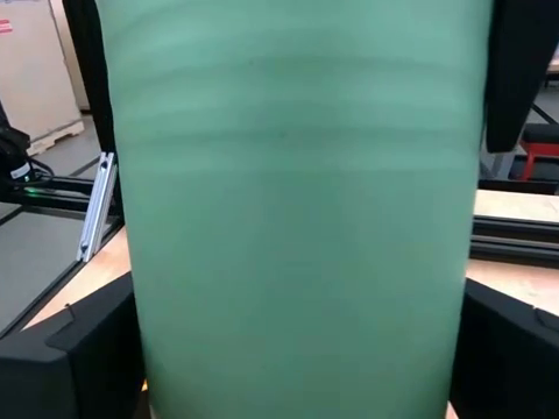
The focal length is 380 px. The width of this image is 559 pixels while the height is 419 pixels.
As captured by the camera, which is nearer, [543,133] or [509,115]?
[509,115]

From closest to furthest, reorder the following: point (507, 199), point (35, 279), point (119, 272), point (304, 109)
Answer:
point (304, 109), point (119, 272), point (507, 199), point (35, 279)

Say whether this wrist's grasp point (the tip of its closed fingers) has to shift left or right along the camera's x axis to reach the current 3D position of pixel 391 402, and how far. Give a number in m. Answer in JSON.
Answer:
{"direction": "right", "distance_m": 0.017}

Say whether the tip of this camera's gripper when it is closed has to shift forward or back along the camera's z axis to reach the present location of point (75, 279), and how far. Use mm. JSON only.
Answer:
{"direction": "forward", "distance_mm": 322}

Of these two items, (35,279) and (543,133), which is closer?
(35,279)

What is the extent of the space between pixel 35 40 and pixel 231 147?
3415 mm

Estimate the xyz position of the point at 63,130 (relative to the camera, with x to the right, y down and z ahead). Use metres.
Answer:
(-1.835, -0.667, 3.021)

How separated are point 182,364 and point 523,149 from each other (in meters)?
2.61

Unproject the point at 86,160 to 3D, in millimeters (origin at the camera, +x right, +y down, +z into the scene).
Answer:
(-1509, -386, 2803)

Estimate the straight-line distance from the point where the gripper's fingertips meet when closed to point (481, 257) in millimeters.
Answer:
430

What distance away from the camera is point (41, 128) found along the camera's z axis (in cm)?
280.3

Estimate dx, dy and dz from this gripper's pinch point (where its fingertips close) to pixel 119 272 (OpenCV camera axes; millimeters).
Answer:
(-199, 59, 336)

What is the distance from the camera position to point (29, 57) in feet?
8.56

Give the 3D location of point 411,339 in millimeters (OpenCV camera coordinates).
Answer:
(22, 22, 64)

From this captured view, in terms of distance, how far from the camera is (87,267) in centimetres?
45.2

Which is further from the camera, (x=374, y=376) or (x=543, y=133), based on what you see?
(x=543, y=133)

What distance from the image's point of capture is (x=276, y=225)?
5.7 cm

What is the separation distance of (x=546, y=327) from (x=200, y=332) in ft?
0.20

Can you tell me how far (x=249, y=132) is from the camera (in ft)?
0.18

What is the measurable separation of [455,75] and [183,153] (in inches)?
1.73

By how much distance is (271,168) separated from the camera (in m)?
0.06

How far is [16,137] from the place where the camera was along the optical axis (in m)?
0.56

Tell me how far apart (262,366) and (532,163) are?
2.61m

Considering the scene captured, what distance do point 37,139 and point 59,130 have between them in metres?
0.25

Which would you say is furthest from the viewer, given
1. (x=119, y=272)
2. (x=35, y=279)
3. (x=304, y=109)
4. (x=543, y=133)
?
(x=543, y=133)

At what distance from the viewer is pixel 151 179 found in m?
0.06

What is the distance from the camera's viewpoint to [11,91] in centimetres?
249.6
